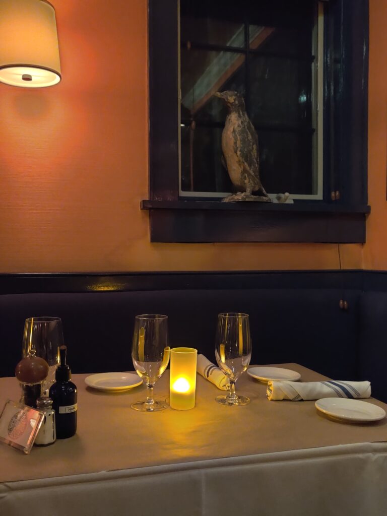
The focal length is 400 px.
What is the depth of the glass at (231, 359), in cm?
91.2
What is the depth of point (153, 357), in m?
0.83
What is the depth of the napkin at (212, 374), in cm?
110.5
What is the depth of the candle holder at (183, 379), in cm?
87.3
